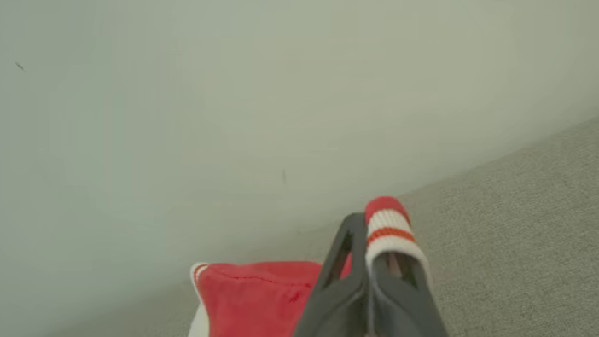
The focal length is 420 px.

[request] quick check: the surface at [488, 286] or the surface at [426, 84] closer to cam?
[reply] surface at [488, 286]
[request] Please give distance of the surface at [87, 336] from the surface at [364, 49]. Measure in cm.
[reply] 42
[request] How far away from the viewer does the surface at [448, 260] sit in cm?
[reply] 28
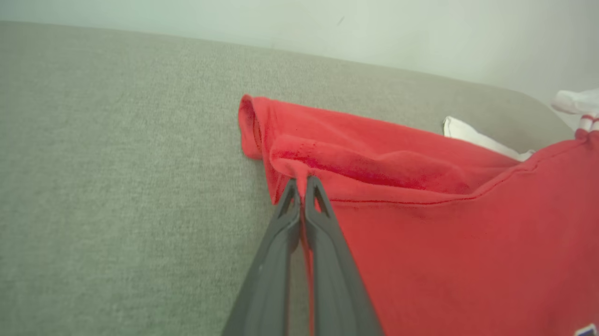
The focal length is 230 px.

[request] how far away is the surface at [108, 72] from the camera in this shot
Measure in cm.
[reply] 18
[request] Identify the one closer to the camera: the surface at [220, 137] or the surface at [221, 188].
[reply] surface at [221, 188]
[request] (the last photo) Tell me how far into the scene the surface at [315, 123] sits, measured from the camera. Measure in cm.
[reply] 17
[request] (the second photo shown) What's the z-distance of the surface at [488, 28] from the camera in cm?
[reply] 47
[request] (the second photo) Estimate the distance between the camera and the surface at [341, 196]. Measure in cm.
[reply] 14
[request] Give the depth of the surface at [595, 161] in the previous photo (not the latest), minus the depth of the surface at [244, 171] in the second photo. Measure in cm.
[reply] 13
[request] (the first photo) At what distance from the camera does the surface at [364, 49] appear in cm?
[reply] 47
